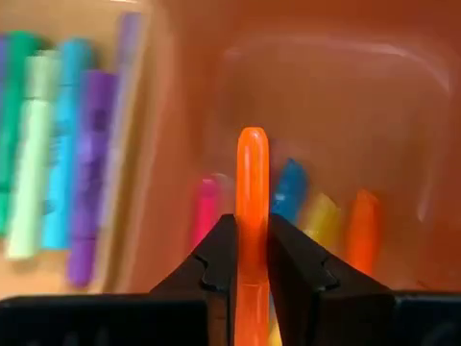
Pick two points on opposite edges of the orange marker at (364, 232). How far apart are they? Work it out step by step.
Real size: about 1.5 cm
Edges: (348, 230), (380, 234)
Size in the image = sqrt((380 - 348)^2 + (234 - 230)^2) = 32 px
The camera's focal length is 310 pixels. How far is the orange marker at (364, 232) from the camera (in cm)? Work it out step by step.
Distance from the camera = focal length * real size / size in the image = 310 * 1.5 / 32 = 14.5 cm
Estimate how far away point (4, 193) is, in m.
0.179
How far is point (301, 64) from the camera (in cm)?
16.5
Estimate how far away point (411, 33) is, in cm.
15.2
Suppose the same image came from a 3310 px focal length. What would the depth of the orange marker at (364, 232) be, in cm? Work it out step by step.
Distance from the camera = focal length * real size / size in the image = 3310 * 1.5 / 32 = 155.2 cm
